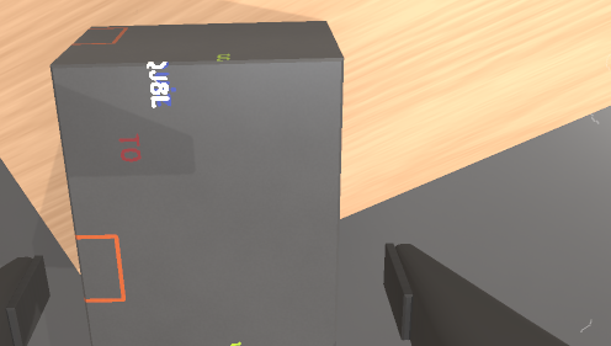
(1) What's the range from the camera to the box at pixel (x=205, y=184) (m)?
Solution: 0.199 meters.
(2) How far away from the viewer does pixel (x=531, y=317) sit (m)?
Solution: 0.291 meters.
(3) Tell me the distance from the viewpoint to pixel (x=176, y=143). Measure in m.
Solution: 0.193 meters.
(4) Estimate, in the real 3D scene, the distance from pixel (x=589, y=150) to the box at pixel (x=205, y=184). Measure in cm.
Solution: 14.9 centimeters.
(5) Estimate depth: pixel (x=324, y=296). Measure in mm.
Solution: 217 millimeters.
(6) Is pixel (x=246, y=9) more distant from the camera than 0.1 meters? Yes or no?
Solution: Yes.
